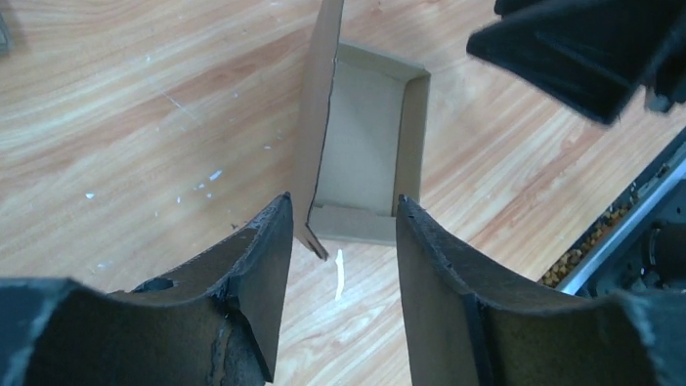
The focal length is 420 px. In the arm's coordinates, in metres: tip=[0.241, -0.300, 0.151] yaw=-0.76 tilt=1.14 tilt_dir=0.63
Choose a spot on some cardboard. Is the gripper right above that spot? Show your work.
Cardboard: pixel (363, 117)
Where the gripper would land: (266, 224)
Error right in the picture ≈ 0.068 m
Error up in the picture ≈ 0.081 m
Picture right, in the arm's axes = (cos(yaw), sin(yaw)) = (cos(-0.76), sin(-0.76)) = (0.725, -0.689)
Picture up, in the arm's axes = (-sin(yaw), cos(yaw)) = (0.689, 0.725)
Move = error right × picture right + error up × picture up = 0.068 × (0.725, -0.689) + 0.081 × (0.689, 0.725) = (0.105, 0.012) m
Target = tip + move = (0.241, -0.300) + (0.105, 0.012) = (0.346, -0.288) m
Distance to move = √(0.105² + 0.012²) = 0.106 m
Lined up (within 0.02 m)? 0.106 ≥ 0.02, so no
